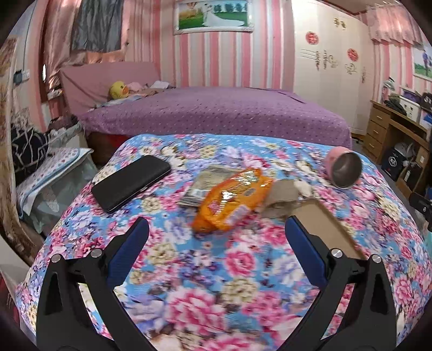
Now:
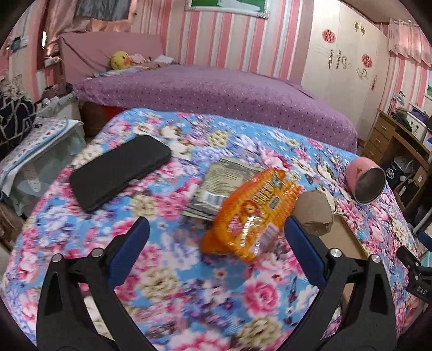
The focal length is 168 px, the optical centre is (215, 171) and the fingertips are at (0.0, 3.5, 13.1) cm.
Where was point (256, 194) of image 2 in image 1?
[233, 187]
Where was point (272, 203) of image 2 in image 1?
[247, 192]
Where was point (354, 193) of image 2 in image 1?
[333, 180]
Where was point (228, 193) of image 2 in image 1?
[211, 188]
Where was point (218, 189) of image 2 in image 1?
[204, 187]
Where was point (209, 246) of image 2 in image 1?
[198, 224]
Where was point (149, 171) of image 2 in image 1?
[155, 181]
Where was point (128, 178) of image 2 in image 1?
[139, 187]
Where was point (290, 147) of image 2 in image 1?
[270, 150]
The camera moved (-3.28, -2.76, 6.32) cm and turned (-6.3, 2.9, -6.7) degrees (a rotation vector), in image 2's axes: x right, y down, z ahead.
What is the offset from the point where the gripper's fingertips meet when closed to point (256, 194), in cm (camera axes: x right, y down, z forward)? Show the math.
Match in image 1: (233, 187)
Lens distortion: small
With the camera's turn undone = (233, 187) rotated by (6.3, -2.9, 6.7) degrees = (223, 170)
Shift in x = 223 - 256 = -33 px
Pixels from centre = 223 - 215 = 8 px
Depth = (focal length · move right - pixels from centre · move ahead) / shift = (168 · (-3.28) - 8 · 6.32) / (-33) = (-551.04 - 50.56) / (-33) = -601.6 / (-33) = 18.2 cm
Right of the camera = (x - centre x) · depth / focal length = (256 - 215) · 18.2 / 168 = 4.4 cm
Down from the camera = (y - centre y) · depth / focal length = (194 - 171) · 18.2 / 168 = 2.5 cm
From the fingertips = (right, down, depth) - fingertips = (4.4, 2.5, 18.2) - (0.0, 3.5, 13.1) = (4.4, -1.0, 5.1) cm
Between the fingers? no
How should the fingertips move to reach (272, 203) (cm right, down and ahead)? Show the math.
Match in image 1: (247, 192)
Lens distortion: too large to triangulate
Depth by eye ≈ 17.6 cm
Right of the camera ≈ 6.2 cm
Down from the camera ≈ 3.5 cm
From the fingertips = (right, down, depth) - fingertips = (6.2, 3.5, 17.6) - (0.0, 3.5, 13.1) = (6.2, 0.0, 4.5) cm
Between the fingers? no
